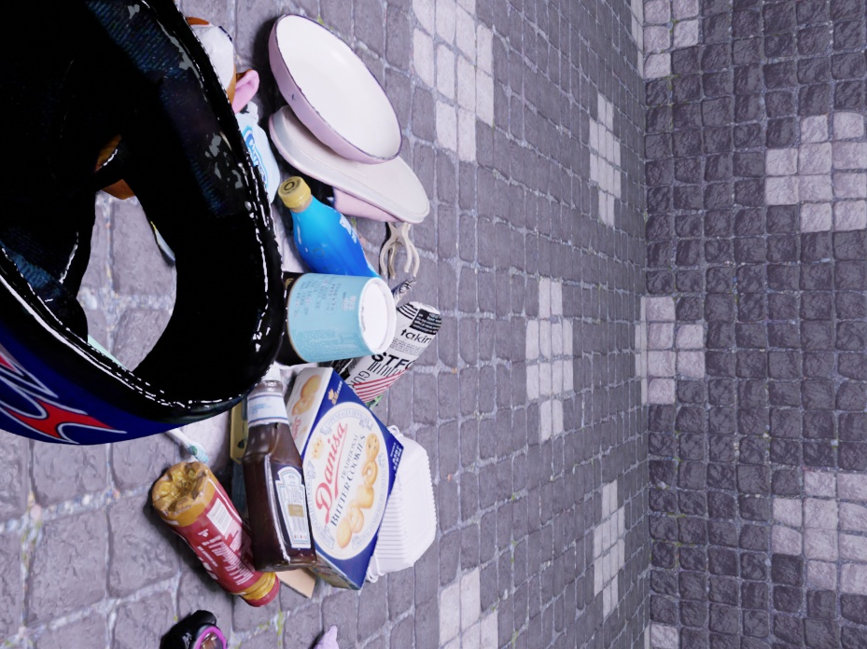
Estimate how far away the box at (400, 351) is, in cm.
96.7
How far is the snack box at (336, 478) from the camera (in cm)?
93.8
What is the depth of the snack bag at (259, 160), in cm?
81.2
